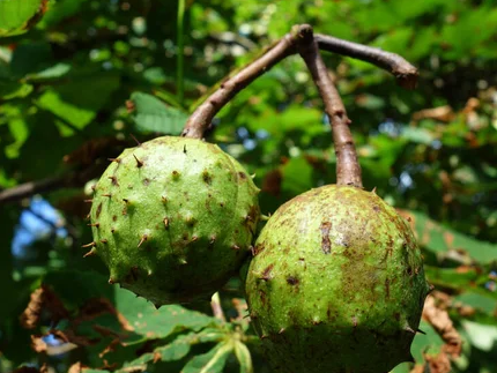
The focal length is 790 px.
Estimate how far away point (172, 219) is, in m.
0.21
